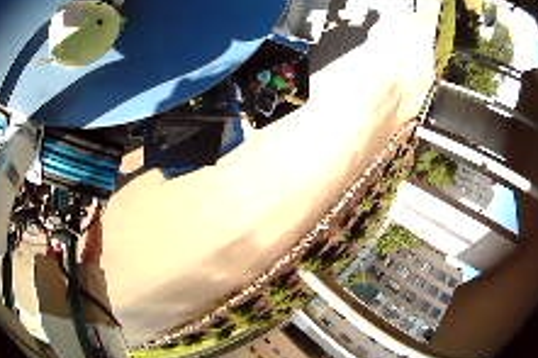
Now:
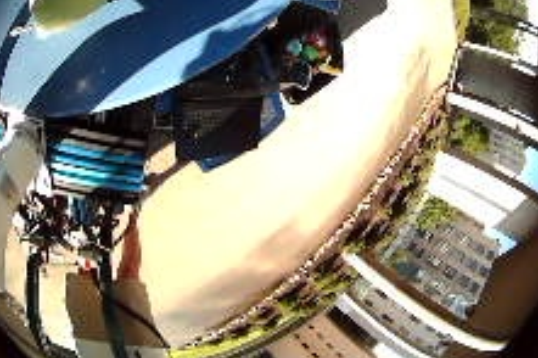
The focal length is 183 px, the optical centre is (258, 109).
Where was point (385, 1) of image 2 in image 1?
[365, 36]
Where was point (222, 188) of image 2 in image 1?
[183, 195]
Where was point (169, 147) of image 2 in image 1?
[138, 150]
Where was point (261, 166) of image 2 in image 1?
[221, 180]
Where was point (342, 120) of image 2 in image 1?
[305, 144]
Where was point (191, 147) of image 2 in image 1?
[157, 156]
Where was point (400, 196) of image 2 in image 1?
[359, 220]
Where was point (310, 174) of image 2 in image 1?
[269, 191]
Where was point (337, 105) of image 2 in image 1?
[301, 130]
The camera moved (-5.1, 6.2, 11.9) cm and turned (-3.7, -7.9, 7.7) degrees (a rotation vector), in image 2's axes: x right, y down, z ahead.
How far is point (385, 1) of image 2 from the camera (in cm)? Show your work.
Same point in image 1: (365, 36)
Lens distortion: too large to triangulate
Estimated depth ≈ 189.0 cm
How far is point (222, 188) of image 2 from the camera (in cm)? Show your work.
Same point in image 1: (183, 195)
Lens distortion: too large to triangulate
Estimated depth ≈ 148.1 cm
